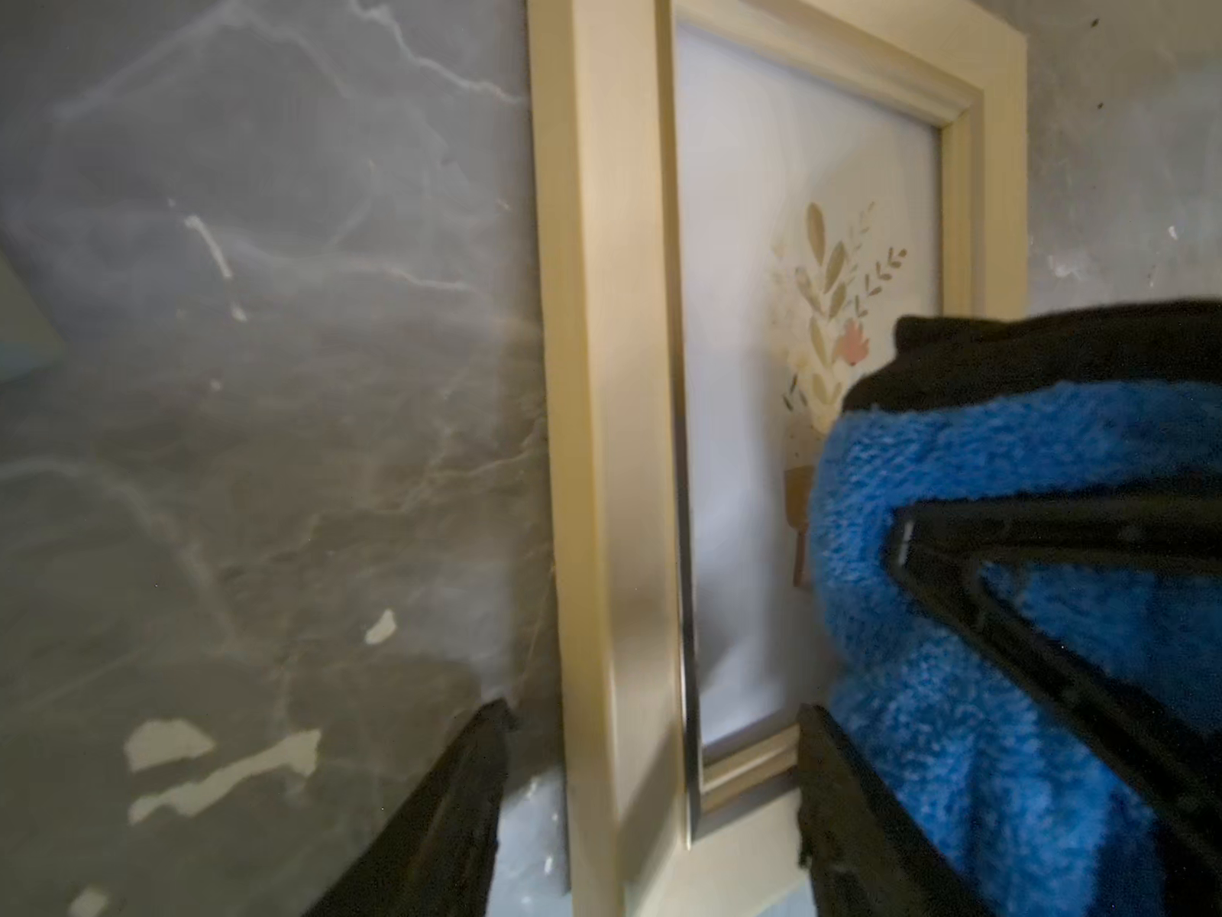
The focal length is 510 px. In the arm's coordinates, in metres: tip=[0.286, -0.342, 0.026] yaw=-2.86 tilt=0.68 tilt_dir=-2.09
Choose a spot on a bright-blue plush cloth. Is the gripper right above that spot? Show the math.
Bright-blue plush cloth: pixel (1009, 845)
Spot straight below the gripper: (634, 728)
Error right in the picture ≈ 0.033 m
Error up in the picture ≈ -0.001 m
Picture right, in the arm's axes = (cos(yaw), sin(yaw)) = (cos(-2.86), sin(-2.86)) = (-0.961, -0.278)
Picture up, in the arm's axes = (-sin(yaw), cos(yaw)) = (0.278, -0.961)
Move = error right × picture right + error up × picture up = 0.033 × (-0.961, -0.278) + (-0.001) × (0.278, -0.961) = (-0.032, -0.008) m
Target = tip + move = (0.286, -0.342) + (-0.032, -0.008) = (0.254, -0.350) m
Distance to move = √((-0.032)² + (-0.008)²) = 0.033 m
Lined up (within 0.02 m)? 0.033 ≥ 0.02, so no
